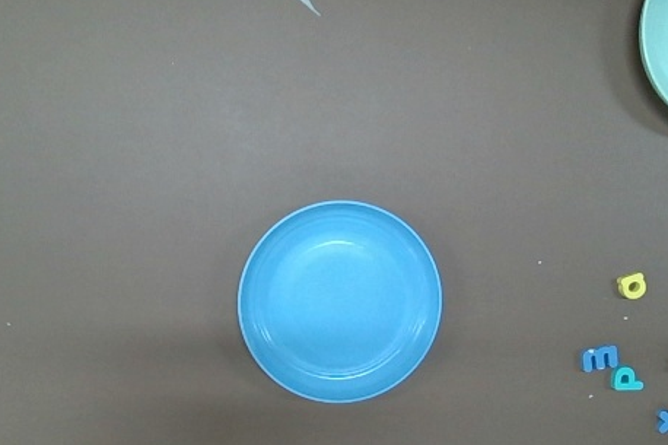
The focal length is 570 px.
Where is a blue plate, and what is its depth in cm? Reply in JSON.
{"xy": [340, 304], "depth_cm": 56.3}
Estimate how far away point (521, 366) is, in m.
0.585
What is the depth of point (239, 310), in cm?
54.1
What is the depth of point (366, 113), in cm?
54.8
